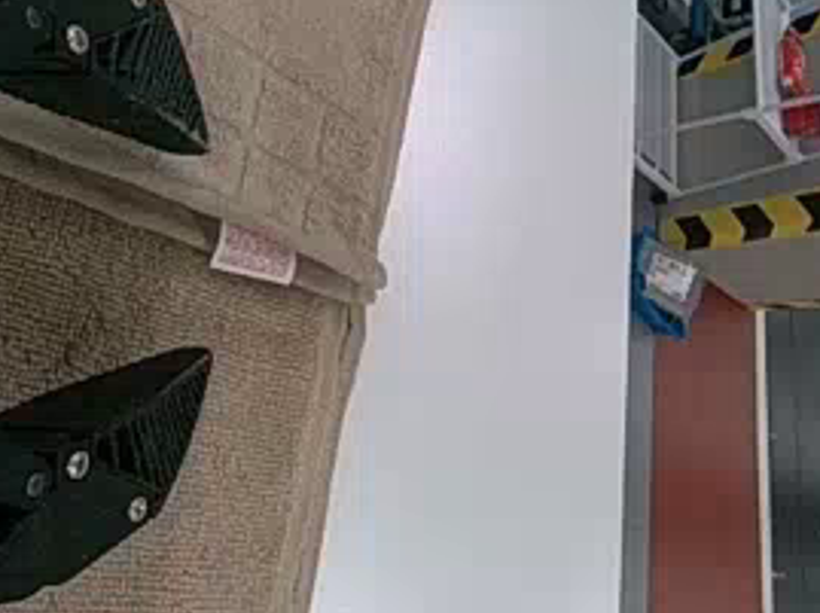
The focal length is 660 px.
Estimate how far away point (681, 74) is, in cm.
237.6
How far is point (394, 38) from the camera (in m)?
0.307
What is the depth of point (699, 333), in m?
2.381
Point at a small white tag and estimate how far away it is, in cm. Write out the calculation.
Pixel: (248, 257)
Endpoints: (219, 244), (292, 266)
Apparent span = √((292 - 219)² + (266 - 244)²) = 76 px
True span ≈ 2.7 cm
Depth = focal length × true span / apparent span = 660 × 2.7 / 76 = 23.4 cm
